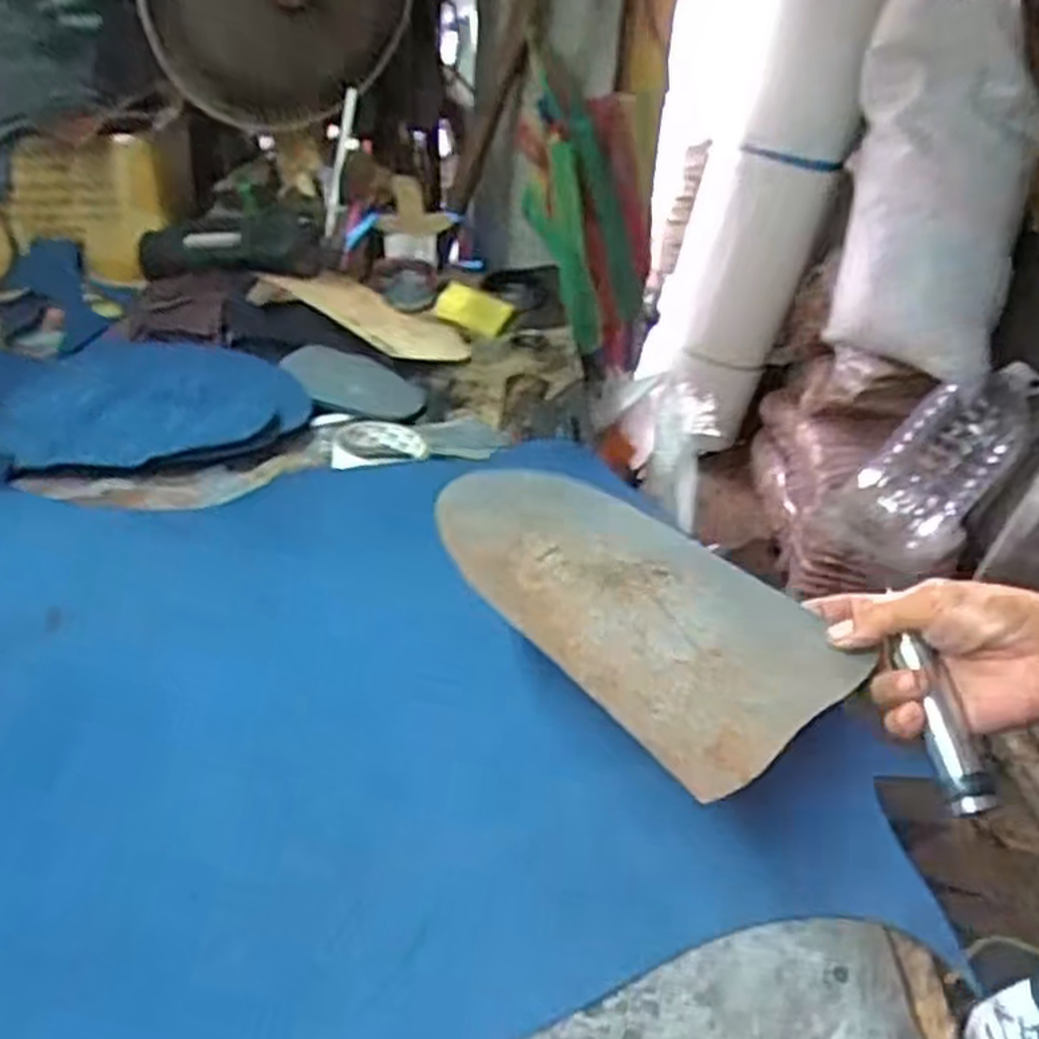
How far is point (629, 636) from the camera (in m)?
0.526
